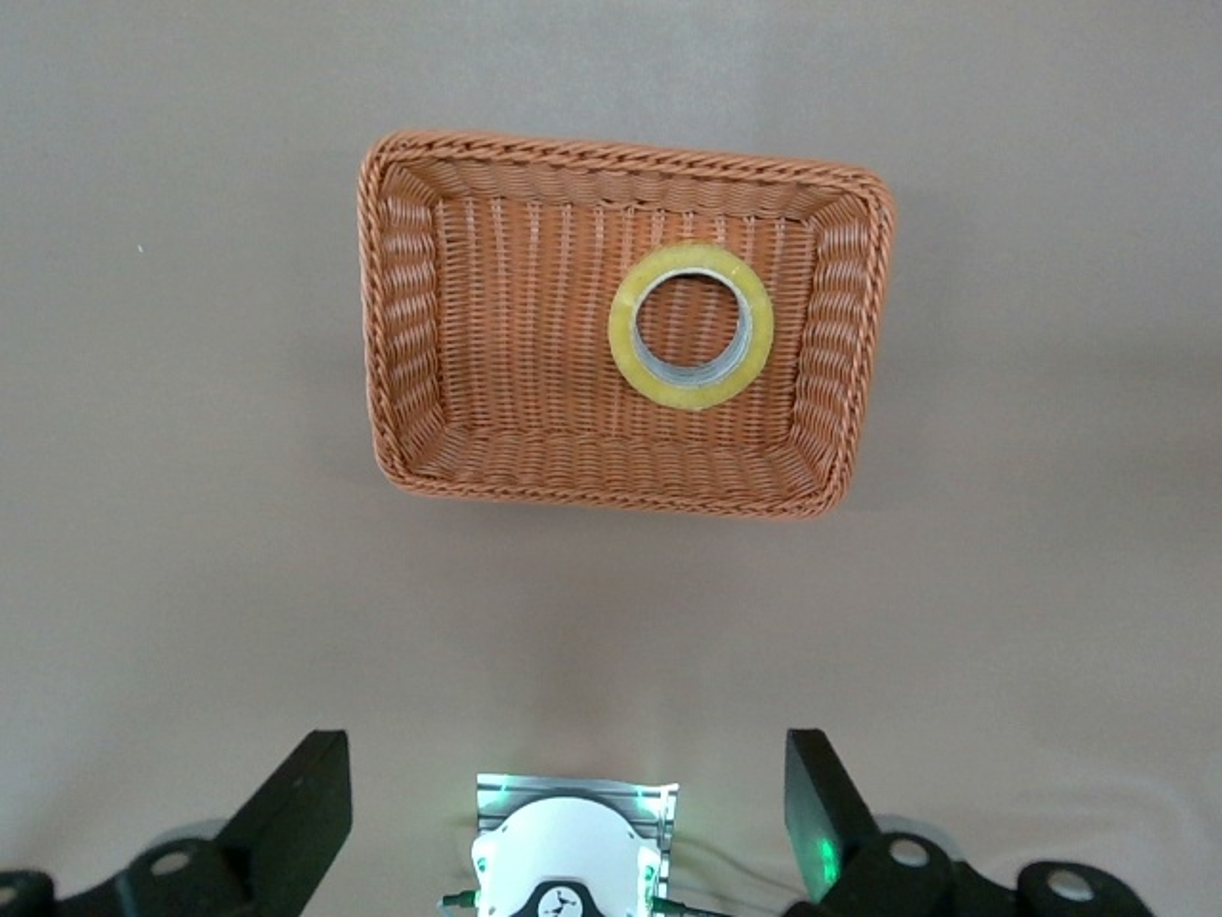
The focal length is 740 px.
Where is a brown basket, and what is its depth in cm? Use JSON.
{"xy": [503, 243], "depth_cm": 52.7}
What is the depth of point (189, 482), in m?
0.592
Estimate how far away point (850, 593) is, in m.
0.629
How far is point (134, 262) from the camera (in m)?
0.533
